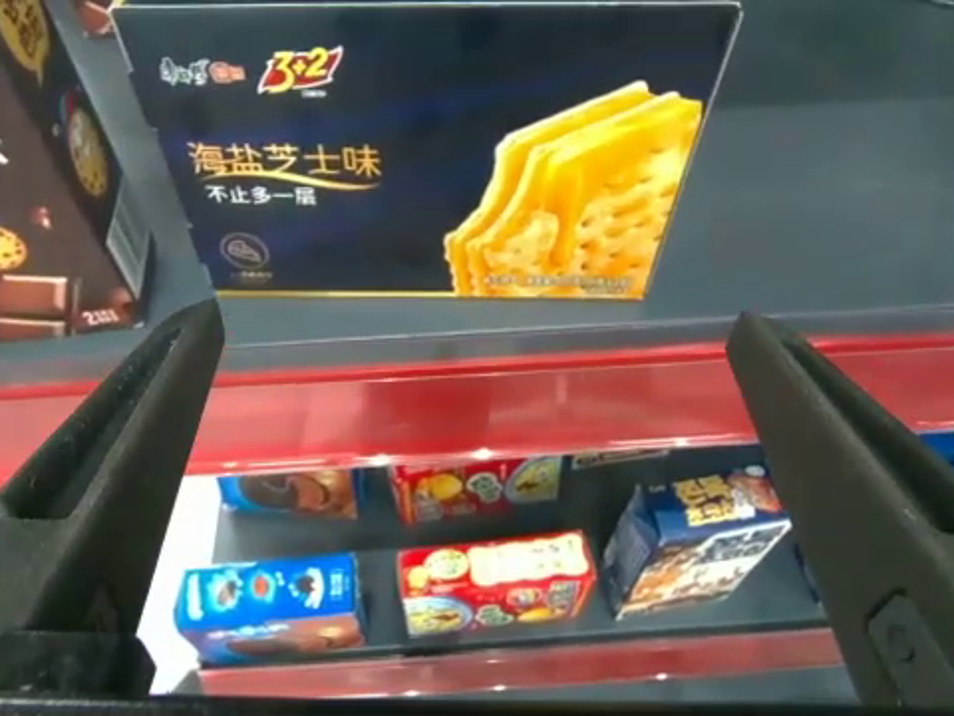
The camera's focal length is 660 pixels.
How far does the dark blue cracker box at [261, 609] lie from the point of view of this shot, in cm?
approx. 49.6 cm

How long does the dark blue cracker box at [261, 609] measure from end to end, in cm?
approx. 14.0 cm

